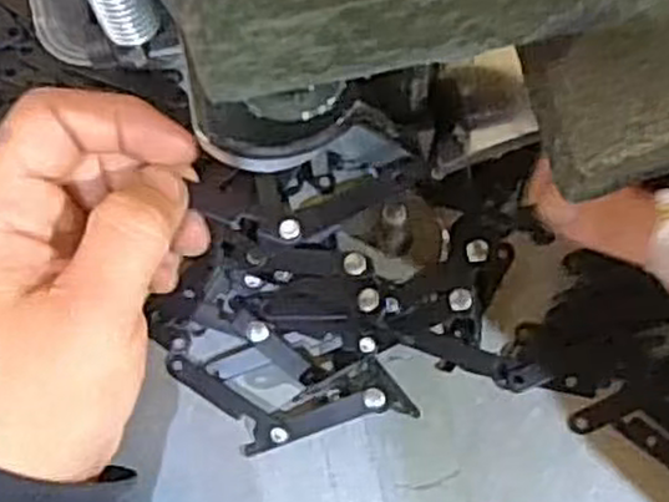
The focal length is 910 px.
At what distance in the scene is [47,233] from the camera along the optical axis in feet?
0.84

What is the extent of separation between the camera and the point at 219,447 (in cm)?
32.6

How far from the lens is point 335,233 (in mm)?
333

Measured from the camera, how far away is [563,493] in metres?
0.32

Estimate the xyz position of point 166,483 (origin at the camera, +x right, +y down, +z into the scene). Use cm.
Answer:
(-6.0, 8.4, 32.4)

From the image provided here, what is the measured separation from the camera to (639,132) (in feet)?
0.57

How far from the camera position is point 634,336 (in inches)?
13.10

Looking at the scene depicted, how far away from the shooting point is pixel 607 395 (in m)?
0.33

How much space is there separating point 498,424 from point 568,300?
0.176 feet

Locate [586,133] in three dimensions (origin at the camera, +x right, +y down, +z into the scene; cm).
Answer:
(5.1, -2.3, 18.4)

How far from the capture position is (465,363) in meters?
0.33

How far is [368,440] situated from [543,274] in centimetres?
9.1

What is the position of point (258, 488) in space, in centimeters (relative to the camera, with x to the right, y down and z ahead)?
(-2.7, 8.6, 32.2)

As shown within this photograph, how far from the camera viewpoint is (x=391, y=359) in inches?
13.07

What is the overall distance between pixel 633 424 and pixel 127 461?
0.18m
